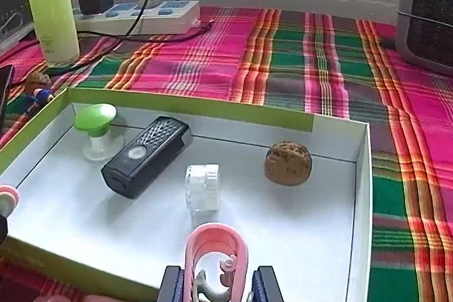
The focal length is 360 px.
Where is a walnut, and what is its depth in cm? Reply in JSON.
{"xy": [287, 166], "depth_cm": 22.1}
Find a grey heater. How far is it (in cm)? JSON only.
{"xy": [446, 23], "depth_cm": 30.2}
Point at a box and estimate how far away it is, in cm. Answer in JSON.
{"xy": [76, 232], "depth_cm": 21.6}
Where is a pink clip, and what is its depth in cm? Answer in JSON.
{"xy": [212, 237], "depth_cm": 12.5}
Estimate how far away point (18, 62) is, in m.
0.439
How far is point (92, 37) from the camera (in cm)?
46.3
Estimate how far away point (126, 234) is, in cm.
21.3
